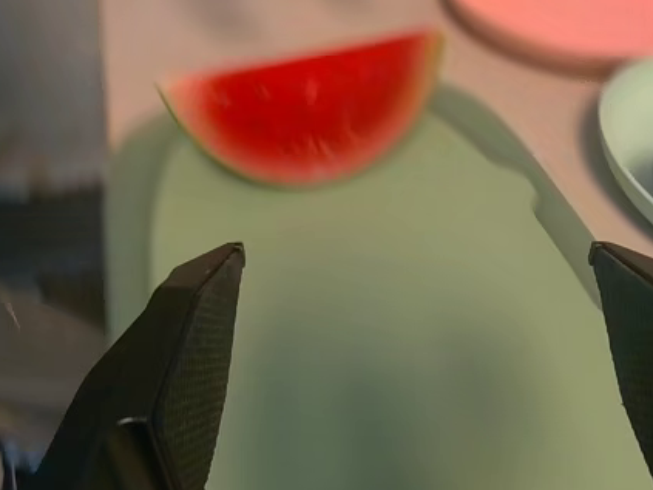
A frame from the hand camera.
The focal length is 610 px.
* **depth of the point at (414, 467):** 207mm
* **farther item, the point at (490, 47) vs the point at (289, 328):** the point at (490, 47)
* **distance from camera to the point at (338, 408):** 220mm
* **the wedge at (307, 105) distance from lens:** 283mm
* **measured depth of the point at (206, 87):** 271mm
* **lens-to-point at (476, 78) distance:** 354mm
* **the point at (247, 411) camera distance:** 218mm
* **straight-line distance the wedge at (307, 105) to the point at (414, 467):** 165mm
